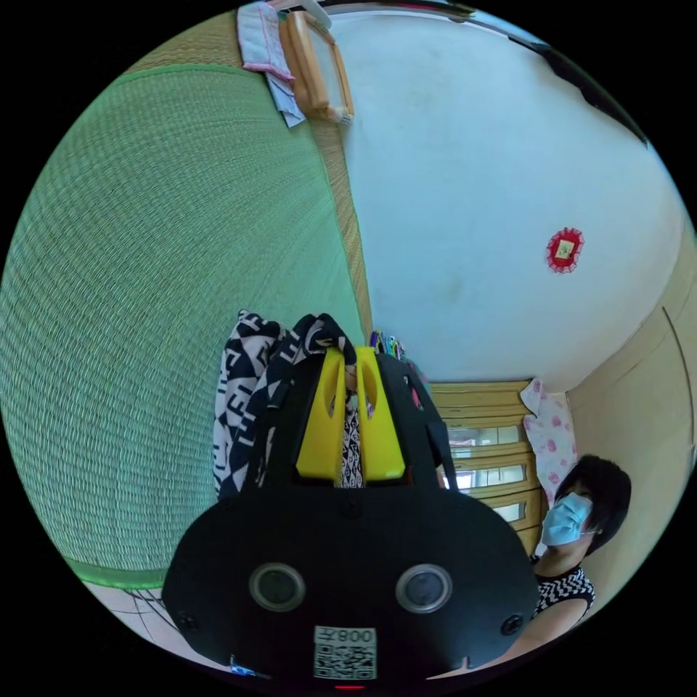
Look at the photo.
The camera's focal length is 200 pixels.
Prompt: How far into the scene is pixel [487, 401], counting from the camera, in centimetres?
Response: I'd estimate 194.9 centimetres.

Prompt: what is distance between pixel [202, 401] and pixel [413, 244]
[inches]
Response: ~44.2 inches

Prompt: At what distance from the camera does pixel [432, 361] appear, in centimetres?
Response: It's 190.2 centimetres away.

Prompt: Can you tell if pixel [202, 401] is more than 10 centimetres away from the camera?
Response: Yes

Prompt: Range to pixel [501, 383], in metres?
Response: About 2.013 metres.

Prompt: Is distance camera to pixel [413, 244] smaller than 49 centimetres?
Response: No

